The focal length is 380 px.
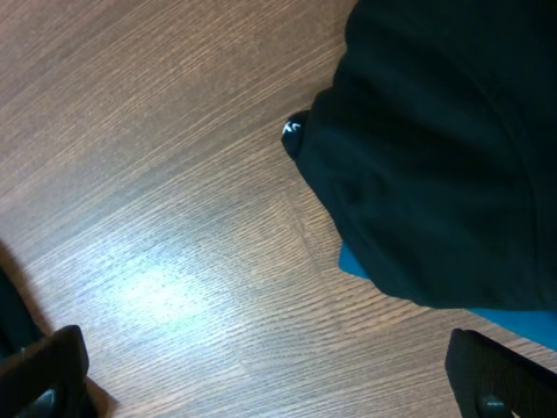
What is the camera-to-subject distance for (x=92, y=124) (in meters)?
0.29

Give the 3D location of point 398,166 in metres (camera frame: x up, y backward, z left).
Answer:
(0.021, -0.188, -0.060)

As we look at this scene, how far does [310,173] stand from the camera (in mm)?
216

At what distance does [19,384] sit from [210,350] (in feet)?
0.67

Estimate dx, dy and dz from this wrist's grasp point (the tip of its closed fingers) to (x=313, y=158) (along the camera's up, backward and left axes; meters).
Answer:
(0.062, -0.108, -0.020)

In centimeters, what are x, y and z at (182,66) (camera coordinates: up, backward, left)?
(10.0, -26.4, 6.8)

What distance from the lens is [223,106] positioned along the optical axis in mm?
255

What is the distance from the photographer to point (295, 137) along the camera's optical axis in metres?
0.20

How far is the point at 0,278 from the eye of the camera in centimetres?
32.2

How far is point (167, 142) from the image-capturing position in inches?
10.60

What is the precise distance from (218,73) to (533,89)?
0.18m

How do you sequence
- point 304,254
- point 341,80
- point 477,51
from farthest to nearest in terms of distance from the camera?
1. point 304,254
2. point 341,80
3. point 477,51

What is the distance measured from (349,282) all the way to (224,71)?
161 millimetres

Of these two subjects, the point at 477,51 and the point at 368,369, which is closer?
the point at 477,51

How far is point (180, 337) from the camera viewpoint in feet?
0.89

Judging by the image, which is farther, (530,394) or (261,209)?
(261,209)

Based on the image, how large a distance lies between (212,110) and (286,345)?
164 mm

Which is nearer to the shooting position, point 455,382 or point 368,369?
point 455,382

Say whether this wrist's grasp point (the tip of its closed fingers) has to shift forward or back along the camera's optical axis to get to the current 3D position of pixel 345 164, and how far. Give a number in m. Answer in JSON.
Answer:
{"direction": "forward", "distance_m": 0.105}

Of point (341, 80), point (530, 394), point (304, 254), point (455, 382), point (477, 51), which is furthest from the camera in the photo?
point (304, 254)

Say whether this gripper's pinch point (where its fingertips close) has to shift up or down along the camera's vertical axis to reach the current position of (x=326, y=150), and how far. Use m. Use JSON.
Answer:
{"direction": "up", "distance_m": 0.065}

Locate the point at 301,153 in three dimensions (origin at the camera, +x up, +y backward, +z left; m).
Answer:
(0.030, -0.203, -0.012)

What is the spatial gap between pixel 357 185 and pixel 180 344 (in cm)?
17.1

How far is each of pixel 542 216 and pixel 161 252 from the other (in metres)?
0.23

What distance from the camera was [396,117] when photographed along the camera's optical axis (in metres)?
0.20

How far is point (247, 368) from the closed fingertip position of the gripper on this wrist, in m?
0.18

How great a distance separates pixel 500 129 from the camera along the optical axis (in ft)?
0.61
